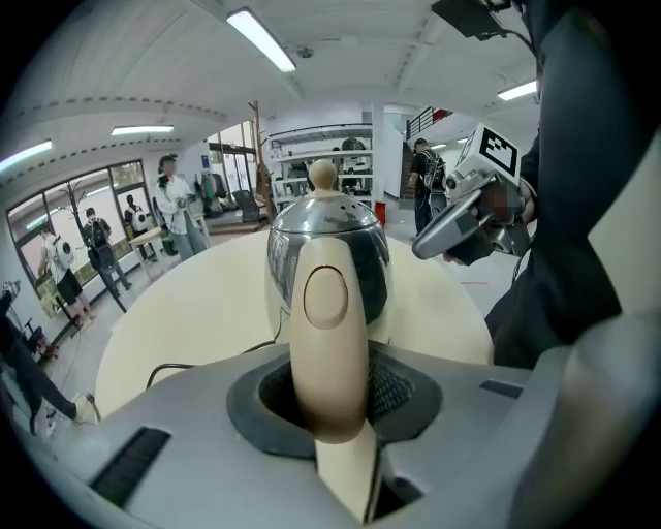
Prompt: Give me the depth of the spot at pixel <313, 158>. I need it in feet. No need to be exact. Digits only.
Response: 9

Prompt: how far is the spot at pixel <224, 328> from the spot at pixel <397, 244> in real life
I need it in feet. No need to be exact. Digits only.
Response: 2

Prompt: How far is the spot at pixel <379, 198> from me, looking through this camera? I need it in feet. No need to be exact. Digits only.
Response: 10

Prompt: How far back from the spot at pixel <397, 244> is the spot at pixel <373, 191> along the optical axis? I need it in feet. No need to be exact. Digits only.
Response: 7

Prompt: Looking at this photo, is the spot at pixel <443, 293> farther from the camera than the spot at pixel <224, 328>?
Response: Yes.

Prompt: Give the depth of the spot at pixel <193, 249> relative to the camera. I need it in feet. No need to be exact. Digits only.
Response: 5

Prompt: How far is the spot at pixel <443, 293> located from the spot at pixel <313, 158>? I need it in feet. No need to be exact. Digits only.
Response: 11

